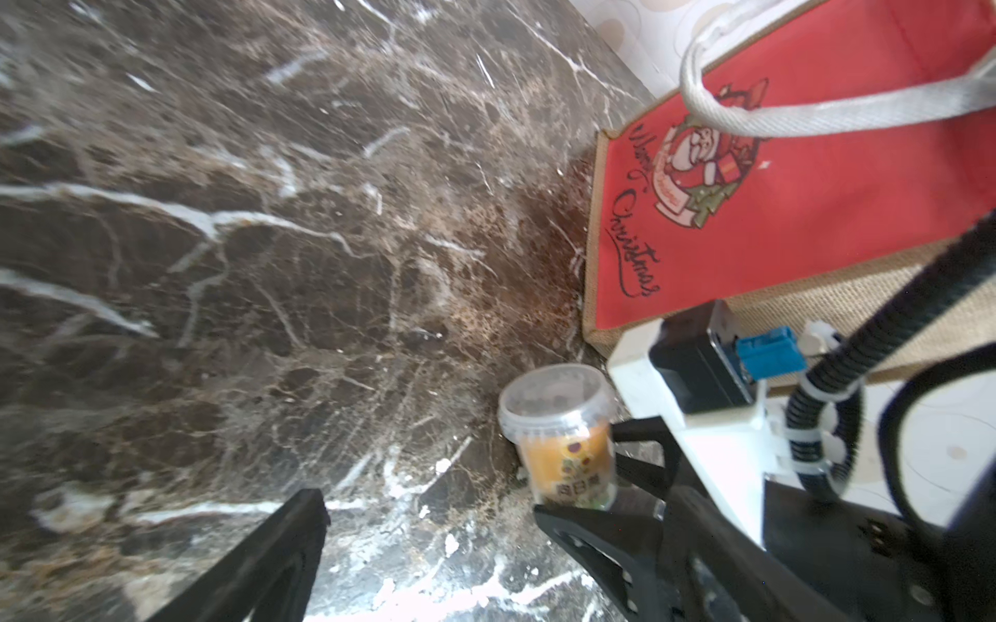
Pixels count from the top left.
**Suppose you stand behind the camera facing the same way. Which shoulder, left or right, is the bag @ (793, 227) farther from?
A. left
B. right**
A

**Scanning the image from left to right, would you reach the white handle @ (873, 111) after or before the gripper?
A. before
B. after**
B

